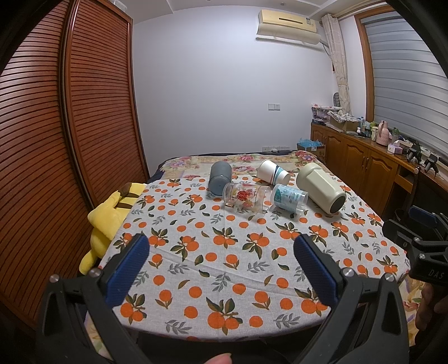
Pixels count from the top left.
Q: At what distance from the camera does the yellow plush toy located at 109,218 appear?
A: roughly 50.6 centimeters
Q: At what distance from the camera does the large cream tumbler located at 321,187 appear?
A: roughly 37.8 centimeters
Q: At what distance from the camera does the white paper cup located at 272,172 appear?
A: roughly 49.5 centimeters
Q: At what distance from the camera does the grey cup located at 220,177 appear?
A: roughly 45.8 centimeters
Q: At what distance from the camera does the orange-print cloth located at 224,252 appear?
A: roughly 30.5 centimeters
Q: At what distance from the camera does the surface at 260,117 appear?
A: roughly 212.9 centimeters
